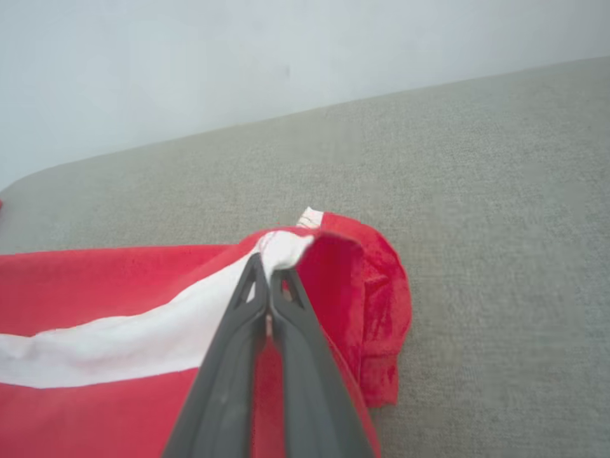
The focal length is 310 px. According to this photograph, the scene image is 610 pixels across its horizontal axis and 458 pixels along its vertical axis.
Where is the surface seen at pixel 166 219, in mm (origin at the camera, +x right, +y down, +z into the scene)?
(-133, -10, 291)

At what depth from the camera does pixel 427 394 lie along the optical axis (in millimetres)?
153

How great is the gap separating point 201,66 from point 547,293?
57.5 centimetres

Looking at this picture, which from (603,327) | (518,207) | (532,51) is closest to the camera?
(603,327)

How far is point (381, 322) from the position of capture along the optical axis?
16.4cm

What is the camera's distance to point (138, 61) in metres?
0.546

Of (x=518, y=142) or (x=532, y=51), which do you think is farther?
(x=532, y=51)

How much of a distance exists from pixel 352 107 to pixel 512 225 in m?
0.226

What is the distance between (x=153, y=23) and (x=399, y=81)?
407 mm

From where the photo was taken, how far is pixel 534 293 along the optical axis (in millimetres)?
173

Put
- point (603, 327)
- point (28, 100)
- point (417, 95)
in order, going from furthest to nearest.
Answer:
1. point (28, 100)
2. point (417, 95)
3. point (603, 327)

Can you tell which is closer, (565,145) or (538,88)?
(565,145)

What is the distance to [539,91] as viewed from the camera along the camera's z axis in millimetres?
305

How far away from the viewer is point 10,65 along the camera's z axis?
0.569m

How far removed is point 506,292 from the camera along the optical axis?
0.177m

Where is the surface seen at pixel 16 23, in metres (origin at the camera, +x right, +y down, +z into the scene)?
(-0.509, -0.366, 0.516)

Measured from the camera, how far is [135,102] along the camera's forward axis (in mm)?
601

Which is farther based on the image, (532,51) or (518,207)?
(532,51)

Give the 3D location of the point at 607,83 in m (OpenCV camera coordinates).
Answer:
(0.269, -0.130, 0.295)

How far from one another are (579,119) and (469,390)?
24.1 cm

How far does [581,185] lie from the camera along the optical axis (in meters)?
0.214

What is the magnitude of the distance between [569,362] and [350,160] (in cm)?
20.5

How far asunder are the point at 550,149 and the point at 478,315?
15.4 cm
